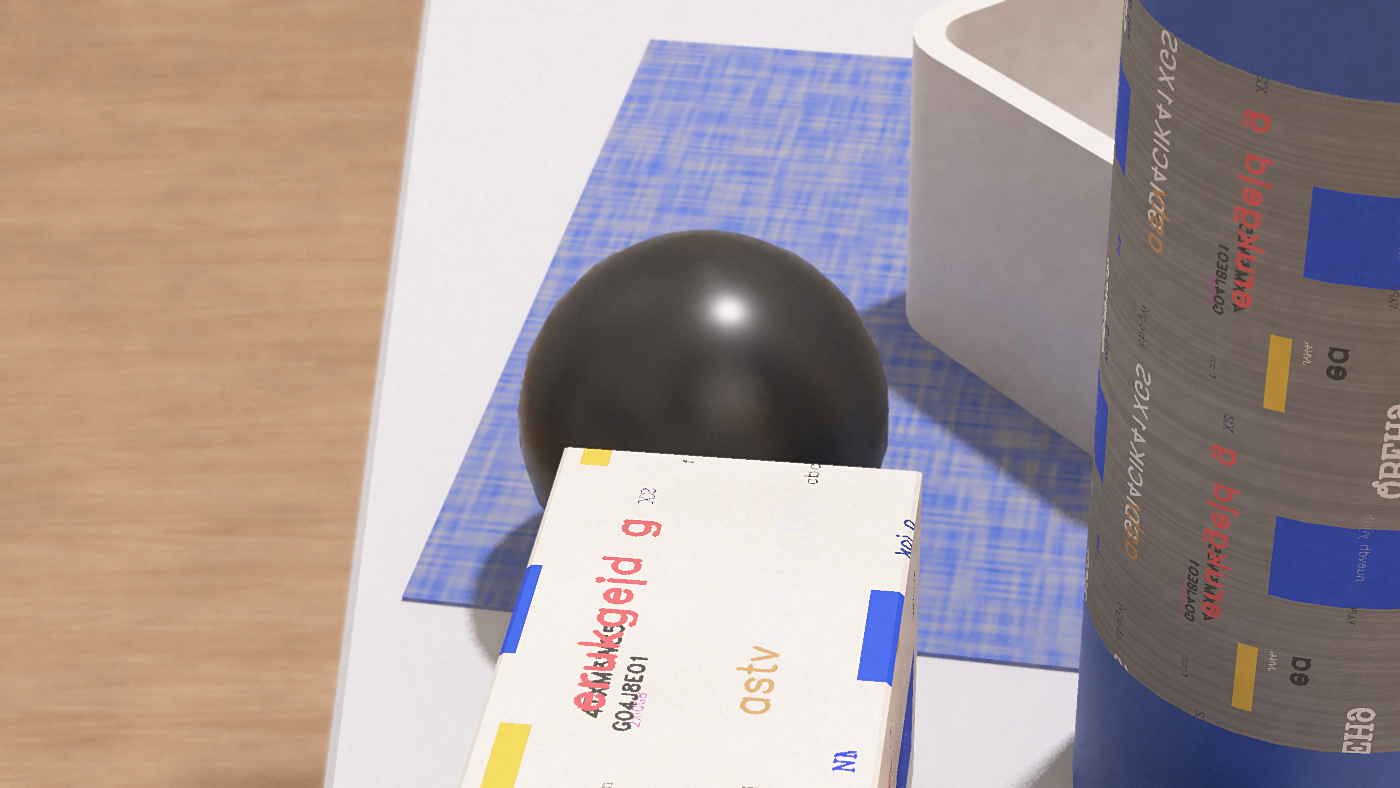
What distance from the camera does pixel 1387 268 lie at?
404 millimetres

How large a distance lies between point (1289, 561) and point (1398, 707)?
1.24 inches

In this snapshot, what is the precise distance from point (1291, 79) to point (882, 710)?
0.105 metres

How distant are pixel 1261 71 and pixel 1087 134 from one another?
16.2 cm

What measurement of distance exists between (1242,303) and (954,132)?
17.8 centimetres

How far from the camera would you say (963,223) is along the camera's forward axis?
0.596 meters

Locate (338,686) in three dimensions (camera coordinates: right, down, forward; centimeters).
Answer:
(-6.4, 5.2, 53.5)

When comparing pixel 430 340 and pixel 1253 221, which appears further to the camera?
pixel 430 340

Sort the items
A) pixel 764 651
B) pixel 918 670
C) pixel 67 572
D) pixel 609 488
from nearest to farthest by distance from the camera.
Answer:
pixel 764 651 < pixel 609 488 < pixel 918 670 < pixel 67 572

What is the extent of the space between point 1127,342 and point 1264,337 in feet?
0.096

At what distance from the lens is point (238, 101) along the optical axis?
2096 mm

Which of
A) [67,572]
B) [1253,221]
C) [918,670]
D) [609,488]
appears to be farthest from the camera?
[67,572]

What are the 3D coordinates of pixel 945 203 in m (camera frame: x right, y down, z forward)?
(0.049, -0.038, 0.599)

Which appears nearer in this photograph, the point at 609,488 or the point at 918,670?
the point at 609,488

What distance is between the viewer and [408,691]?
531 mm

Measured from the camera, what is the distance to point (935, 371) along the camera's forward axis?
2.006ft

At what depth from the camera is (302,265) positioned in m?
1.911

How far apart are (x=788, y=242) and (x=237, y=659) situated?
38.51 inches

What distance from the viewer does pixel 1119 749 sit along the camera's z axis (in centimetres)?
47.7

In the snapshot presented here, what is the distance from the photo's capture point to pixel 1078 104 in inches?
24.89

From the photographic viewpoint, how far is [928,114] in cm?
59.3

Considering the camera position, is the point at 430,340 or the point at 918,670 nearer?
the point at 918,670

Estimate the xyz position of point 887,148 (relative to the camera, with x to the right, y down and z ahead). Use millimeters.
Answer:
(43, -56, 689)
